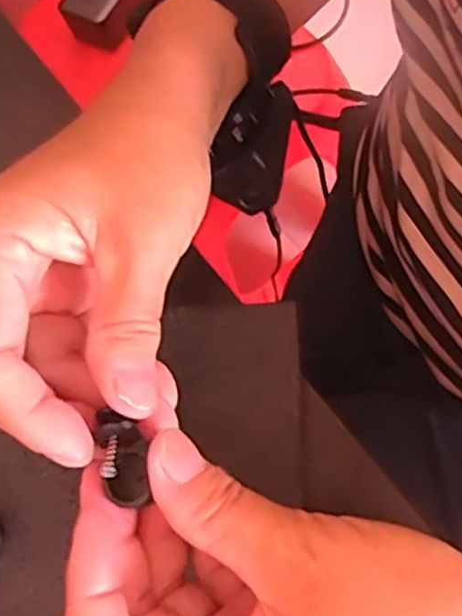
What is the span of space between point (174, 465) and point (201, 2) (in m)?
0.171

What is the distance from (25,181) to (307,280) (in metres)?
0.335

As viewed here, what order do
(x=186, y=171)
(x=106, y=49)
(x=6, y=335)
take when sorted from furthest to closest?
(x=106, y=49)
(x=186, y=171)
(x=6, y=335)

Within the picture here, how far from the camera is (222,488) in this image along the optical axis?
20.8cm

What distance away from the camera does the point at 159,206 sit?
21.7cm

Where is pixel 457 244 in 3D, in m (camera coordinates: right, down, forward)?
(0.111, -0.031, 0.324)

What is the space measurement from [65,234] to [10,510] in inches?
5.21

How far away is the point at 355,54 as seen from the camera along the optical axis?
613 mm

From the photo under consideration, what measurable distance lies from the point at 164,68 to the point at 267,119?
0.280ft

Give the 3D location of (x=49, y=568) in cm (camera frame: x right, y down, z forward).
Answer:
(-6.8, 9.8, 28.2)

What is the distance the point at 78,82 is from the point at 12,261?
0.559m

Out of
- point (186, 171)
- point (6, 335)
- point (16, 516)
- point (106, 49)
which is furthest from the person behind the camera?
point (106, 49)

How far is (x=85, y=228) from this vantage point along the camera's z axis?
0.215 metres

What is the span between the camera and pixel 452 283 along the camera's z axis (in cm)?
33.4

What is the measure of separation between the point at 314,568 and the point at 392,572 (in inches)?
0.82

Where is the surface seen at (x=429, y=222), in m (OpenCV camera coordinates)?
(0.100, -0.043, 0.333)

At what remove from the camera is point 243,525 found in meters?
0.201

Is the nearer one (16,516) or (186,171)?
(186,171)

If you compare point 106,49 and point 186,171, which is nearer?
point 186,171

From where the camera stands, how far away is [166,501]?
8.07 inches

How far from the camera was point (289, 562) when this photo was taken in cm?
19.4

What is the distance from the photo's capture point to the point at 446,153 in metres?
0.314

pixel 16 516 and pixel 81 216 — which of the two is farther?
pixel 16 516
